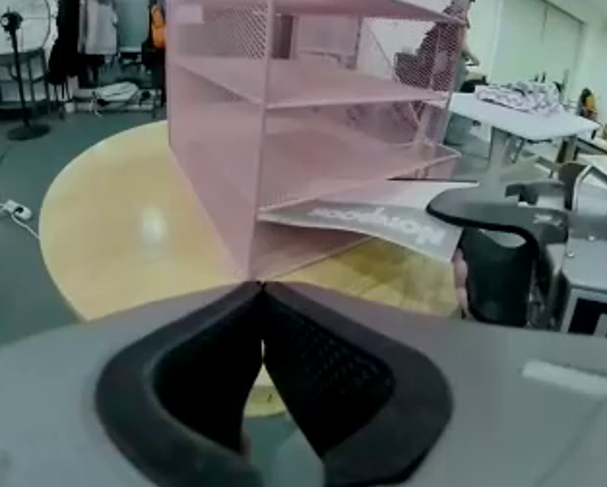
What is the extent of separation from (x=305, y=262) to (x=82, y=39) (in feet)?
9.962

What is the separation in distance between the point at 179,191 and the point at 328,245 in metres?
0.194

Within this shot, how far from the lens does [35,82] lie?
188.2 cm

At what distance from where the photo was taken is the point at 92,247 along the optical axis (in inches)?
9.62

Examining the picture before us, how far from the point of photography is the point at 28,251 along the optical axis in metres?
1.063

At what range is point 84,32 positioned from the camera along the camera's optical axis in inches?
67.34

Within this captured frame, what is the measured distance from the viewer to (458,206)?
0.229m

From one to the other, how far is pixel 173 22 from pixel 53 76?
303.6cm

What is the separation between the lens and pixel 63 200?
280mm

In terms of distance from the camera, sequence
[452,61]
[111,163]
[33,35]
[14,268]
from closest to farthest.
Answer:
1. [452,61]
2. [111,163]
3. [14,268]
4. [33,35]

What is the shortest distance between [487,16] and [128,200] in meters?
5.203

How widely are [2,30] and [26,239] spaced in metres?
2.174

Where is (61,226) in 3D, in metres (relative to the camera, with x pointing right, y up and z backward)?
(-0.250, 0.001, -0.252)

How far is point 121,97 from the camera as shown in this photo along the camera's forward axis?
2392mm

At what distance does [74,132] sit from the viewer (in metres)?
1.961

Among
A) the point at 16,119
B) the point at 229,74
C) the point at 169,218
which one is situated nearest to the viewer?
the point at 229,74

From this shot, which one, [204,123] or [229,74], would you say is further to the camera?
[204,123]

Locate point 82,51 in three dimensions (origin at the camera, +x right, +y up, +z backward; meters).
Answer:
(-2.044, 1.644, -1.818)

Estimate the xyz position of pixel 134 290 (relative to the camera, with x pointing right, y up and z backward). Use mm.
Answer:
(-134, -45, -225)

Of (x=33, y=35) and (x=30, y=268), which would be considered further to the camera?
(x=33, y=35)

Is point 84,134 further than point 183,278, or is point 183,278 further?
point 84,134

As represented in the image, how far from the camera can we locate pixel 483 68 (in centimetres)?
374.7

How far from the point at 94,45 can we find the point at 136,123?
901 millimetres
